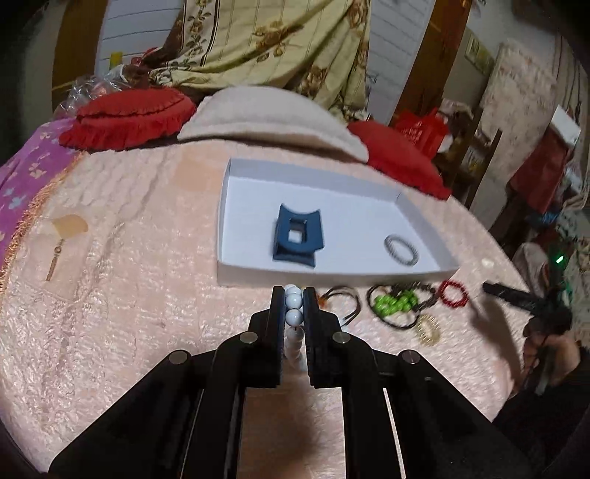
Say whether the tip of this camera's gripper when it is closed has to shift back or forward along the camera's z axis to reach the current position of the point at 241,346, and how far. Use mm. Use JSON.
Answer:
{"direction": "back", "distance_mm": 60}

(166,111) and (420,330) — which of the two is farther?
(166,111)

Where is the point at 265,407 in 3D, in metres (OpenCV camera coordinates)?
(-0.019, 0.119, 0.130)

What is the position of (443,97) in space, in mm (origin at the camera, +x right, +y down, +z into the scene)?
(1009, -963, 1038)

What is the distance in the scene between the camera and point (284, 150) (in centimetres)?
47.5

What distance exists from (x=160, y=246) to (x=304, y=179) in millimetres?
249

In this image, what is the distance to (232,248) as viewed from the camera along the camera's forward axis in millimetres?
234

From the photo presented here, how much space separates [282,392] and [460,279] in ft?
1.135

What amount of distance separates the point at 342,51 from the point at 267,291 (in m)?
1.120

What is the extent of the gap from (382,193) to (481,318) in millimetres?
298

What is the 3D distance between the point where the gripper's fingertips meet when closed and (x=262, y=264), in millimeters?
104

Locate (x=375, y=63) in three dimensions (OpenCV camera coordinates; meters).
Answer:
(0.476, -1.018, 0.943)

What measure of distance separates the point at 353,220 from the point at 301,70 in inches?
33.95

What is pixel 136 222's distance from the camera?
21.4 centimetres

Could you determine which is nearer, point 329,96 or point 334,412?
point 334,412

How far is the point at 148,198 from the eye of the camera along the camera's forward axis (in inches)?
9.78

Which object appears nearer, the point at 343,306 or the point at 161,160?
the point at 343,306

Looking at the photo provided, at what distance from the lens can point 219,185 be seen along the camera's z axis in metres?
0.312

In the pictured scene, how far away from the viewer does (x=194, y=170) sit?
31.8cm

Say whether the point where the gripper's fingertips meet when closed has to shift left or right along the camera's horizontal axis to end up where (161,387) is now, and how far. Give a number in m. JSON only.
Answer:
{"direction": "left", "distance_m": 0.038}

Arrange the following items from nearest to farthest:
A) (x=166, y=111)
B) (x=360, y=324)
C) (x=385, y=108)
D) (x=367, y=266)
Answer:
1. (x=360, y=324)
2. (x=367, y=266)
3. (x=166, y=111)
4. (x=385, y=108)

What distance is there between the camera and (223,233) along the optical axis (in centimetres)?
24.5

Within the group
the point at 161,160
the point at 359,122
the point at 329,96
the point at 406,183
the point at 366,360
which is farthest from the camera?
the point at 329,96

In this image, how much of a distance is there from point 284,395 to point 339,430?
53 millimetres

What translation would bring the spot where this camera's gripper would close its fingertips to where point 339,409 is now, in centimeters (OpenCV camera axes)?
(3.7, 9.7, 0.9)

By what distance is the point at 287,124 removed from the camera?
43.7 cm

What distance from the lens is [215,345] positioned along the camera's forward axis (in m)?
0.156
